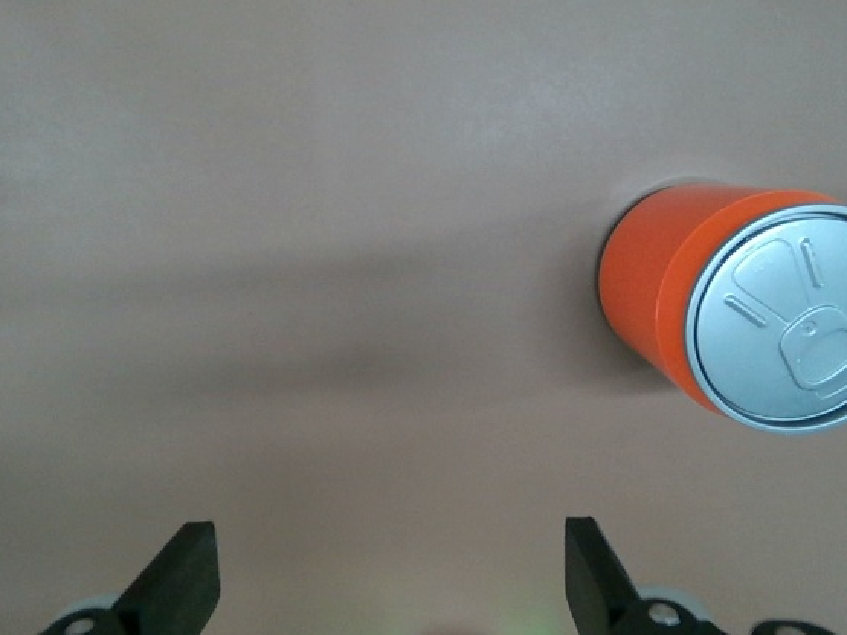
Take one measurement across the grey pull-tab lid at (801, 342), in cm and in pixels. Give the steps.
Real span ≈ 16.1 cm
Edge pixels: (801, 206), (801, 431)
Span in the image = 431 − 206 = 225 px
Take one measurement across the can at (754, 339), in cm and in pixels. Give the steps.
Real span ≈ 17.1 cm
Edge pixels: (748, 425), (765, 188)
Span in the image = √((765 − 748)² + (425 − 188)²) = 238 px
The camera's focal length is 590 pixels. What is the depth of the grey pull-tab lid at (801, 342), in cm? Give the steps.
Distance from the camera = focal length × real span / span in the image = 590 × 16.1 / 225 = 42.2 cm
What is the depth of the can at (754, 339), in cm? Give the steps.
Distance from the camera = focal length × real span / span in the image = 590 × 17.1 / 238 = 42.4 cm
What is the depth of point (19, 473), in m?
0.673
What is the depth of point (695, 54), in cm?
55.3
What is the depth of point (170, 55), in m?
0.563
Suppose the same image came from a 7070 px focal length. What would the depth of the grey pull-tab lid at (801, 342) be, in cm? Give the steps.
Distance from the camera = focal length × real span / span in the image = 7070 × 16.1 / 225 = 505.9 cm
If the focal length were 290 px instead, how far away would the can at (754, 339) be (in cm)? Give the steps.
Distance from the camera = focal length × real span / span in the image = 290 × 17.1 / 238 = 20.8 cm
